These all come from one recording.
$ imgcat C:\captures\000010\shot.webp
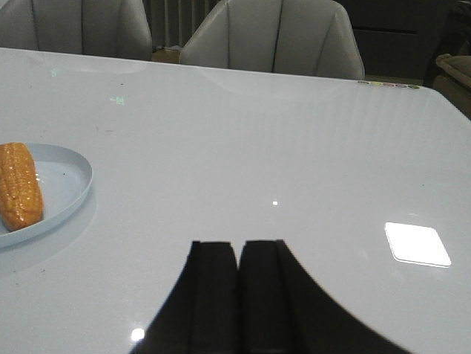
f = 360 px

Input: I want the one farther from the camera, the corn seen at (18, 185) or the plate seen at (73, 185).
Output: the plate
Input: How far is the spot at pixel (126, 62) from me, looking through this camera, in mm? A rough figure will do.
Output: 861 mm
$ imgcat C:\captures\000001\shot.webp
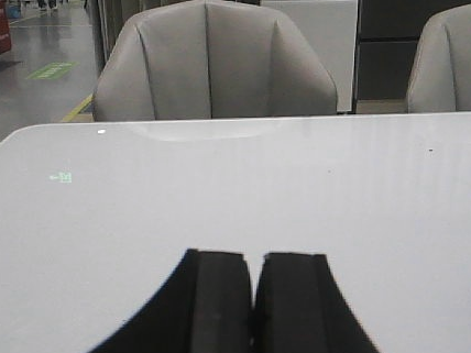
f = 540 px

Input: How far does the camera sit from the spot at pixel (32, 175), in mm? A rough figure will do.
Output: 692 mm
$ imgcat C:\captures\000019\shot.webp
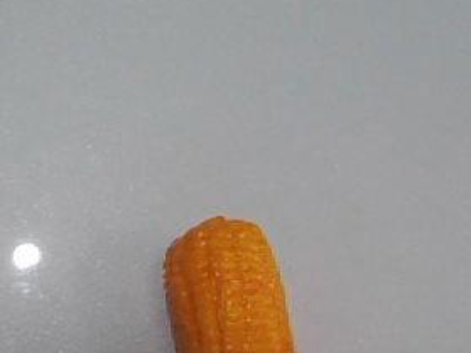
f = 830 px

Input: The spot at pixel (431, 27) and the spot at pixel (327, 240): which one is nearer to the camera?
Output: the spot at pixel (327, 240)
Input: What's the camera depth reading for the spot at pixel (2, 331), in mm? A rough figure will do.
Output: 328 mm
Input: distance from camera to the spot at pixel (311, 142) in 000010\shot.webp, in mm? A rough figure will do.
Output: 560 mm
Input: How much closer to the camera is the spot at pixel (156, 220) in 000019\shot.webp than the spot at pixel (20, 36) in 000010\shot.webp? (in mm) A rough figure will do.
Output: 704 mm
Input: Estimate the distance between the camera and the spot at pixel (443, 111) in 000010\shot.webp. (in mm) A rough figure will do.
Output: 710 mm
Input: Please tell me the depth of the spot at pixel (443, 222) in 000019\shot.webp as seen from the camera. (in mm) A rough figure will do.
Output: 370 mm
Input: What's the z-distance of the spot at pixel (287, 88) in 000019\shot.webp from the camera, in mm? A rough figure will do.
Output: 413 mm
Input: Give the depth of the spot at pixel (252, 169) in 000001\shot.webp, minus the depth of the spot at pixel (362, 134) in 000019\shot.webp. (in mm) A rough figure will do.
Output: 291 mm
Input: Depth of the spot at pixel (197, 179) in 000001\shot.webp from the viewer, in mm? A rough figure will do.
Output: 664 mm
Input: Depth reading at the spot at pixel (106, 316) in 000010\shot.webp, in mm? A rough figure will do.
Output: 284 mm
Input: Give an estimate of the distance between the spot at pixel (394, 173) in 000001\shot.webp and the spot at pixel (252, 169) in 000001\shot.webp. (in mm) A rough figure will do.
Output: 177 mm
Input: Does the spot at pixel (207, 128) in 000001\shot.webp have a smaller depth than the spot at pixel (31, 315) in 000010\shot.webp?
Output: no
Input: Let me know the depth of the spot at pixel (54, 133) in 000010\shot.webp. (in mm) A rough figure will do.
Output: 534 mm
